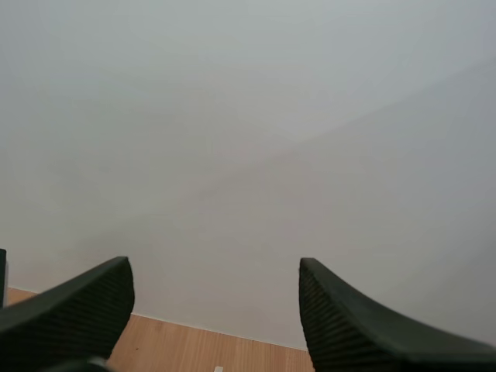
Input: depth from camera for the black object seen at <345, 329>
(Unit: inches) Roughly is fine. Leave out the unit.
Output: 3
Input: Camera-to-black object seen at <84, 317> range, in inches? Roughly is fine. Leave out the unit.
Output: 3
